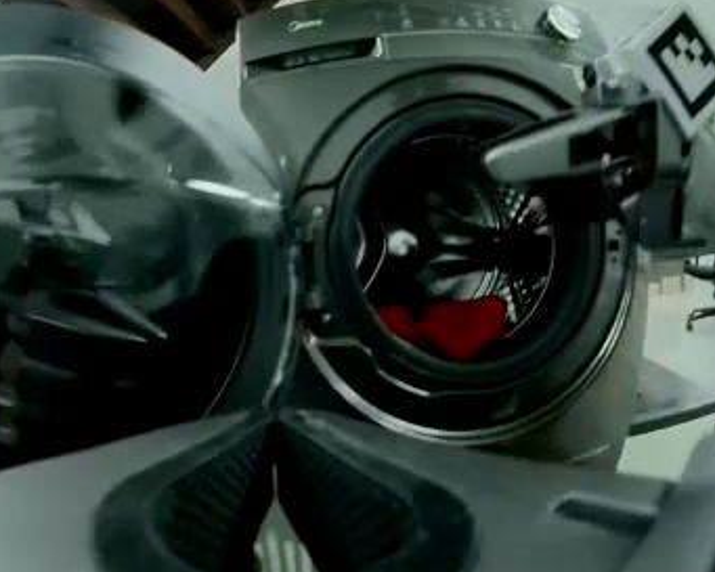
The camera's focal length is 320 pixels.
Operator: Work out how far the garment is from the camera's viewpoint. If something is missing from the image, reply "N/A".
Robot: Roughly 50.4 cm.
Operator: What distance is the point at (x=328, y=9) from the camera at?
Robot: Roughly 35.1 cm.
